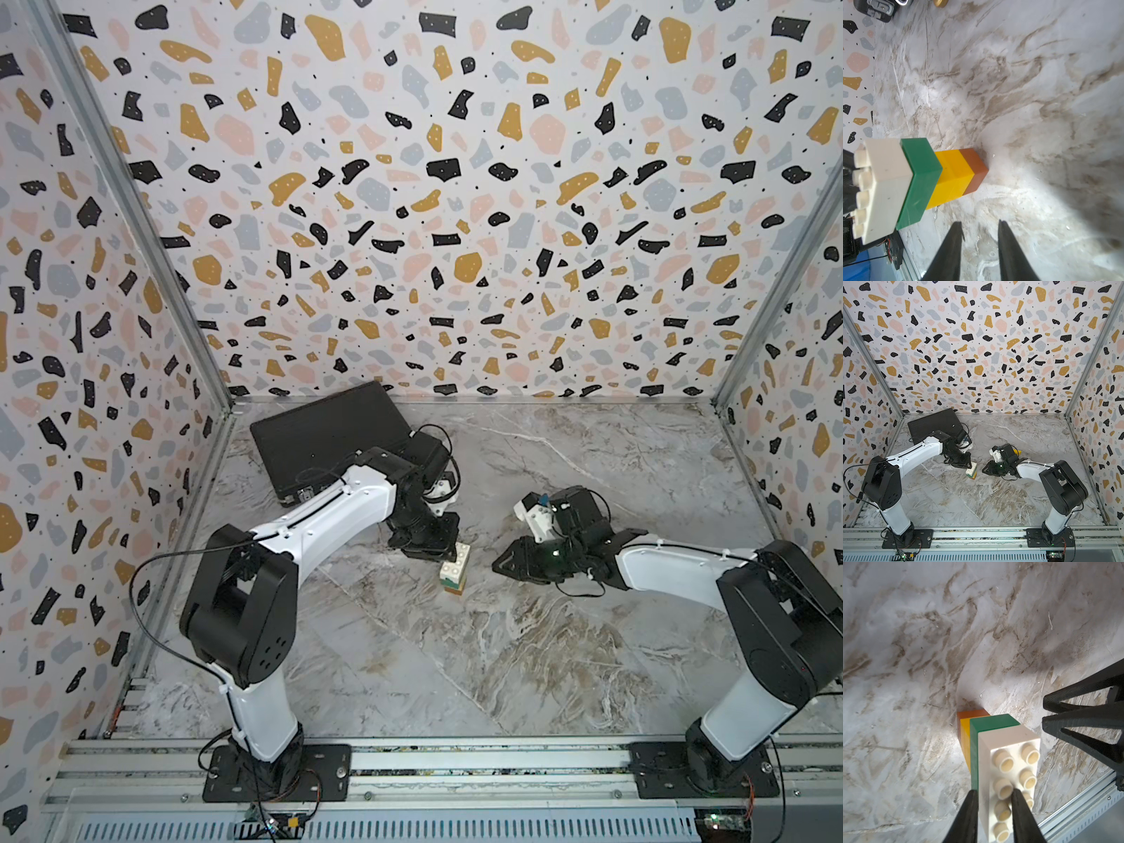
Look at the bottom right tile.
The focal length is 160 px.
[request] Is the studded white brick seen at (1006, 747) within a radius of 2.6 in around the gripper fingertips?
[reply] Yes
